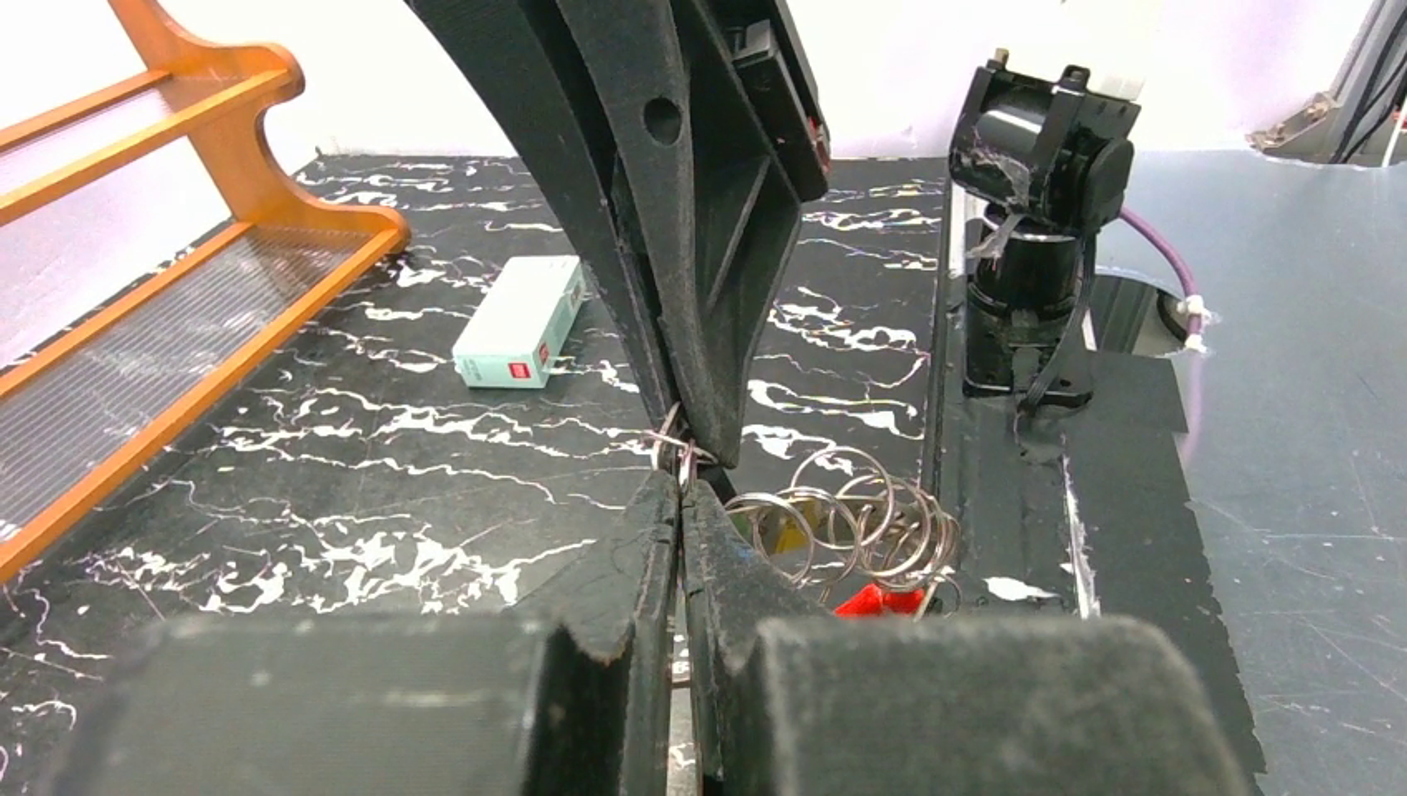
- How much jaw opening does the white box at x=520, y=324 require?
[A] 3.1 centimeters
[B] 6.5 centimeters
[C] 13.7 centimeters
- B
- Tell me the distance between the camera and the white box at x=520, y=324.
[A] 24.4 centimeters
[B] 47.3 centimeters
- B
